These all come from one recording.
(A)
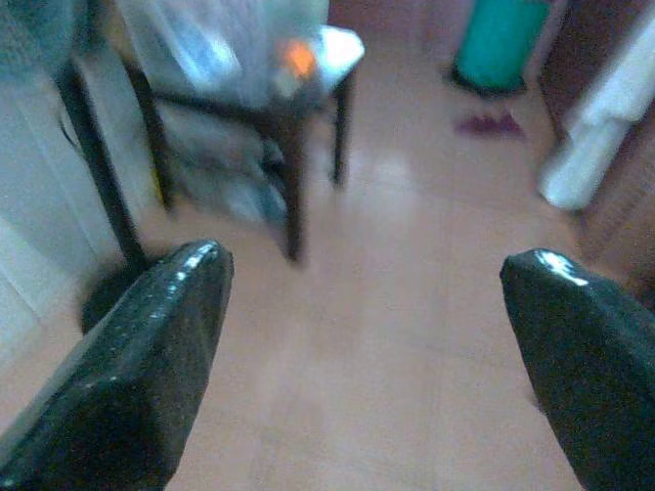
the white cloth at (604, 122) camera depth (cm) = 103.0
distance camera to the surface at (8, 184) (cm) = 72.9
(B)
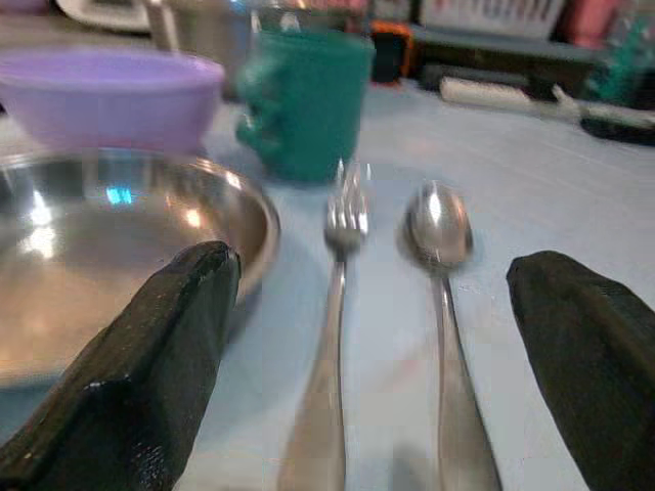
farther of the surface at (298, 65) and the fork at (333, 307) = surface at (298, 65)
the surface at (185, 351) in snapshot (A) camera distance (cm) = 7.1
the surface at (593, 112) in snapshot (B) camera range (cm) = 53.2
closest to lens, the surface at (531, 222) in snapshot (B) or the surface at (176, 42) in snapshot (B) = surface at (531, 222) in snapshot (B)
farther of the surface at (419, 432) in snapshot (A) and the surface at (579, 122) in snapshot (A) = surface at (579, 122) in snapshot (A)
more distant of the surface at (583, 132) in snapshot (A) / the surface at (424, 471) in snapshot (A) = surface at (583, 132) in snapshot (A)
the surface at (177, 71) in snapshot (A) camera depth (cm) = 74.4
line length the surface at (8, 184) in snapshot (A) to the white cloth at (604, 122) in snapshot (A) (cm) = 131.1
